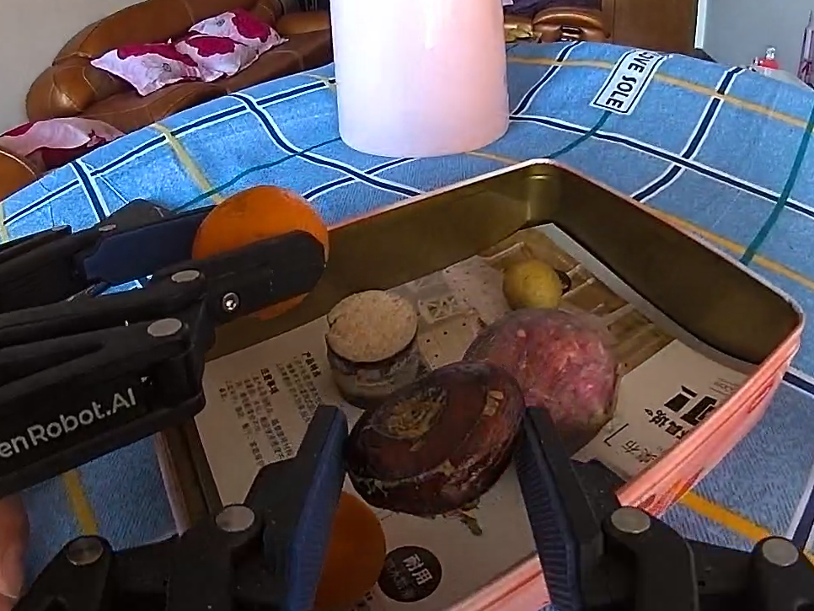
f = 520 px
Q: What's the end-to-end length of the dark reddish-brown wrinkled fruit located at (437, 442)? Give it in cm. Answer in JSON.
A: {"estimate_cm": 4.1}
